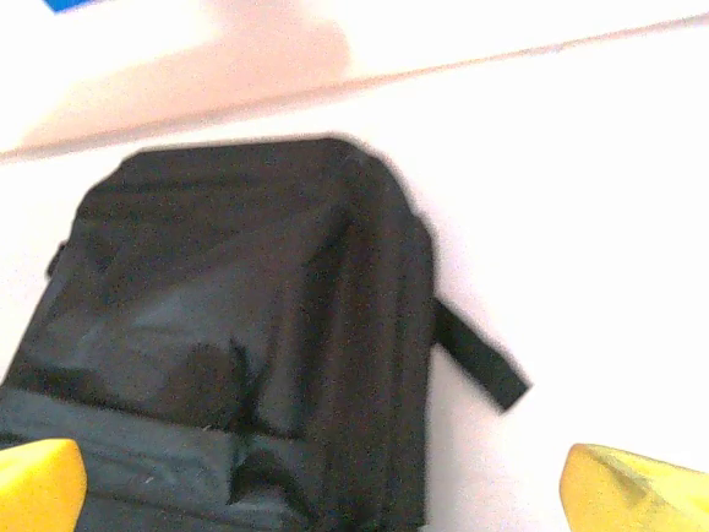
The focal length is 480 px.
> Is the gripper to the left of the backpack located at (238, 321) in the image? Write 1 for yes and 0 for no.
0
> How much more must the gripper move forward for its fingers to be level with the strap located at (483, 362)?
approximately 17.9 centimetres
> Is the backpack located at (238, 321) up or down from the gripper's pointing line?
down
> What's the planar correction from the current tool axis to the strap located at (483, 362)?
right by 10.0 centimetres; down by 9.8 centimetres
